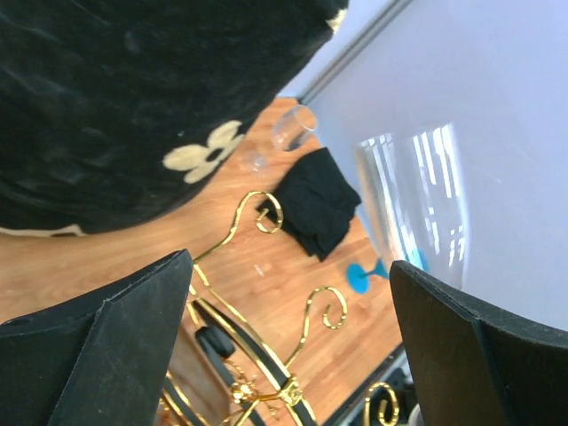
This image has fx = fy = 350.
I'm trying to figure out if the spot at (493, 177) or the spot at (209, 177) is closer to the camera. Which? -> the spot at (209, 177)
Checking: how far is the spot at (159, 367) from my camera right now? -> around 112 millimeters
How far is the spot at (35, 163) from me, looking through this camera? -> around 323 millimeters
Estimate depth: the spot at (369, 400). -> around 671 millimeters
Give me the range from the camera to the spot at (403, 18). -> around 797 millimeters
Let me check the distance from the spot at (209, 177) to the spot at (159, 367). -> around 366 millimeters
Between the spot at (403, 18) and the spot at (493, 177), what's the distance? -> around 421 millimeters
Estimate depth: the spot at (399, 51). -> around 821 millimeters
